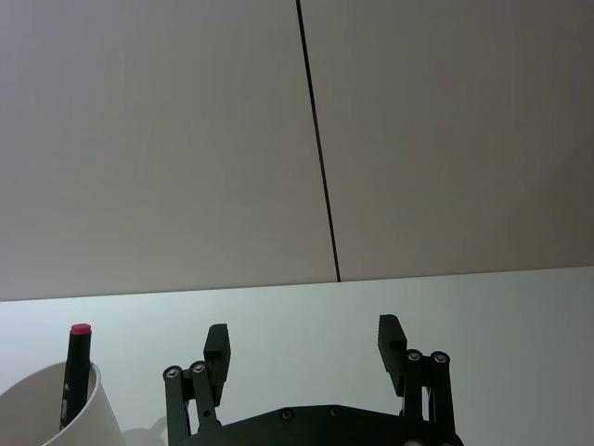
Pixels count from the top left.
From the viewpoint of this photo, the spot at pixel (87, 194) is 54 cm away.
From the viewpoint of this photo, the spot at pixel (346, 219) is 50 cm away.
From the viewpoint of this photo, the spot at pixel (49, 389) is 31 cm away.
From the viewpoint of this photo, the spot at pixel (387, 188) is 47 cm away.
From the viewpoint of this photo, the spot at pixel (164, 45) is 42 cm away.
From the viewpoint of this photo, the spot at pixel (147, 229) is 55 cm away.
